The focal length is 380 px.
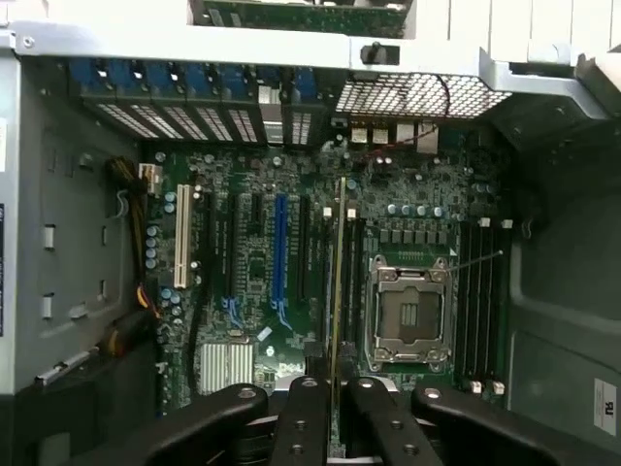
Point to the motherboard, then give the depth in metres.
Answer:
(253,292), 0.335 metres

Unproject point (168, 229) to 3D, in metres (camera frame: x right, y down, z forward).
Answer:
(-0.121, -0.007, 0.326)

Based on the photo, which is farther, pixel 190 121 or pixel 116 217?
pixel 116 217

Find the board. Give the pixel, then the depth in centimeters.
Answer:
(247, 321), 33.4 centimeters

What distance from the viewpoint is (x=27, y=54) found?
179 mm

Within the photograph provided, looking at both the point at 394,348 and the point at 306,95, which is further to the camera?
the point at 394,348

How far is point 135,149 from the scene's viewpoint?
32.0cm

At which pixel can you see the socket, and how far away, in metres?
(408, 313), 0.339 metres

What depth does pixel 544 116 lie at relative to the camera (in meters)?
0.24

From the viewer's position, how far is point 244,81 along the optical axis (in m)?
0.22

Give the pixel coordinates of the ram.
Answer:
(339, 282)

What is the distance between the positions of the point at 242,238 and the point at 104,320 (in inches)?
4.84

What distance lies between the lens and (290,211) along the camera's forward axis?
336 mm

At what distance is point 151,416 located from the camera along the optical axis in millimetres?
303

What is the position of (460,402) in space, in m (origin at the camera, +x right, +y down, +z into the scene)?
(0.038, 0.042, 0.096)

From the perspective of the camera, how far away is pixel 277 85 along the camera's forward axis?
0.22m

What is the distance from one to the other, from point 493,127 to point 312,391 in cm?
29.8

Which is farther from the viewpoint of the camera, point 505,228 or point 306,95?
point 505,228

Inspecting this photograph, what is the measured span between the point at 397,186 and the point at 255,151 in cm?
12.9

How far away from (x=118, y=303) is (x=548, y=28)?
46.1cm

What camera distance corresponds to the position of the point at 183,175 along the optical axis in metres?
0.33
